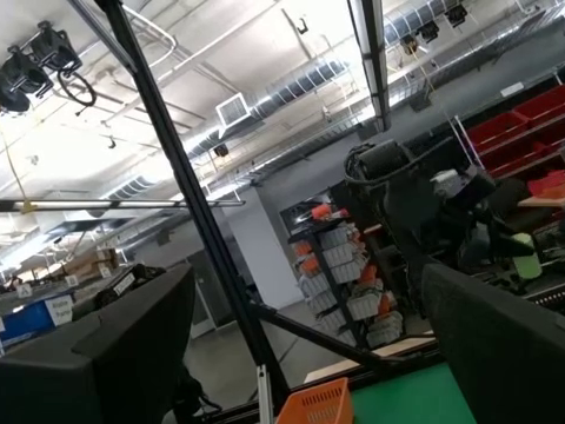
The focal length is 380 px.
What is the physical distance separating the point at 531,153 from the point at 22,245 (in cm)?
514.1

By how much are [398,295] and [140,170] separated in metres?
2.884

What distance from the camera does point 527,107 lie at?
365.8 centimetres

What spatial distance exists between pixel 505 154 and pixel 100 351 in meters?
4.219

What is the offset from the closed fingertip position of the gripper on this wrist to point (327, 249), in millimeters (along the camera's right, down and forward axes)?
(306, 239, 2571)

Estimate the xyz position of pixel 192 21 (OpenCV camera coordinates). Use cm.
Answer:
(-63.5, -133.6, 265.8)

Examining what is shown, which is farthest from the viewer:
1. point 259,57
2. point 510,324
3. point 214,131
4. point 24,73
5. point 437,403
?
point 214,131

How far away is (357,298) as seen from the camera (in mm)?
2645

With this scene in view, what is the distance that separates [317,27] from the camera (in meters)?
3.283

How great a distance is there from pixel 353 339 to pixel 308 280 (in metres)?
0.494

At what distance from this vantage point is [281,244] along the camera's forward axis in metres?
4.467

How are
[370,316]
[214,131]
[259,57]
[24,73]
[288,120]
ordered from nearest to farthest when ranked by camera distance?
[24,73]
[370,316]
[259,57]
[214,131]
[288,120]

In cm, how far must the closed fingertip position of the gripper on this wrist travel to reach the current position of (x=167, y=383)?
4.5

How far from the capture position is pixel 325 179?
176.73 inches

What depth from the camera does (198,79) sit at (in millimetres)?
3255

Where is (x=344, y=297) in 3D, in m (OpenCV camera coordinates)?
(0.426, 0.592, 2.662)

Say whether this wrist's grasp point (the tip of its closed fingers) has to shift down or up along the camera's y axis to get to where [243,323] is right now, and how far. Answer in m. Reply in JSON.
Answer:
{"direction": "down", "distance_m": 0.203}

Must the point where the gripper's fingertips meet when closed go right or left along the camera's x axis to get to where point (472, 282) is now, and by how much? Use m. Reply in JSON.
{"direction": "right", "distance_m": 0.038}

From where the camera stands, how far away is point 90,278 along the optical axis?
3568 millimetres

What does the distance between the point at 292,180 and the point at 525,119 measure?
7.868 ft

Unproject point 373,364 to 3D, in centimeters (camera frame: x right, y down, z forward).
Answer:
(16.7, 28.0, 70.4)

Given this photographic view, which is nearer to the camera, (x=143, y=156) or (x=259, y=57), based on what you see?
(x=259, y=57)

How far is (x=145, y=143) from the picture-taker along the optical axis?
3.815 meters

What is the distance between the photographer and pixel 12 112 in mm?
2332

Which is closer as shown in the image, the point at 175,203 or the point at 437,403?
the point at 437,403

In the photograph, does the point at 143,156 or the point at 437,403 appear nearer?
the point at 437,403

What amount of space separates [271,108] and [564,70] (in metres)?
2.781
